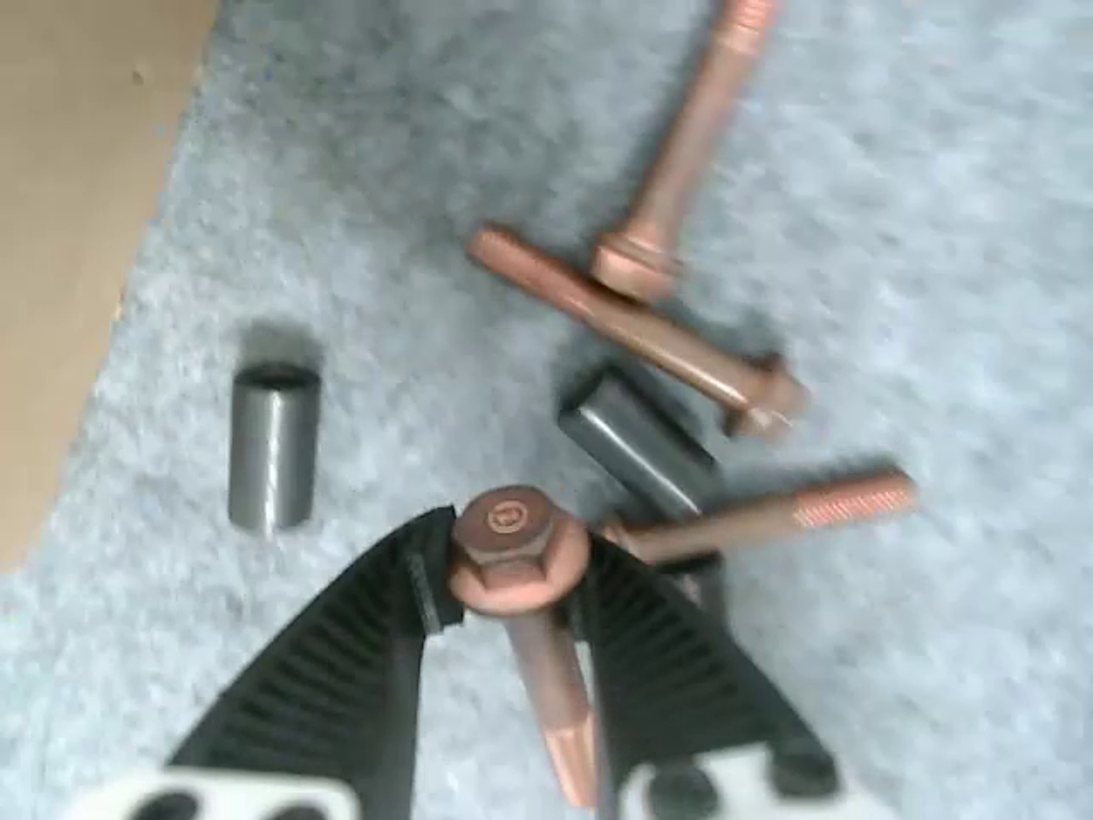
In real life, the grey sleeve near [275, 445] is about 37 mm long.
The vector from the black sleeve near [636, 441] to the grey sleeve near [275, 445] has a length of 74 mm.
